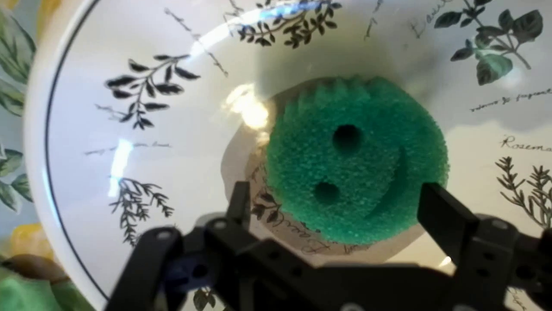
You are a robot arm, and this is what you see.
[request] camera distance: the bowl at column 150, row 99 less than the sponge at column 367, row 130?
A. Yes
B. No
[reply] B.
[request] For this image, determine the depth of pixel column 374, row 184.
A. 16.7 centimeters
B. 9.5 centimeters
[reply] A.
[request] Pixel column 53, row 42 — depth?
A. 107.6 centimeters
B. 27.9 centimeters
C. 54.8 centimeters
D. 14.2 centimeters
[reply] D.
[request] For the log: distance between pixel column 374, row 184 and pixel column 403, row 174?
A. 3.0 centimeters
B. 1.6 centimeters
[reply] B.
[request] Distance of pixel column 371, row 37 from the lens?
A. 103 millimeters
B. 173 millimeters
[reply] B.
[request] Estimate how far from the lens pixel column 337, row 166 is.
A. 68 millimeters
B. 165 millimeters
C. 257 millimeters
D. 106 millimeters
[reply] B.
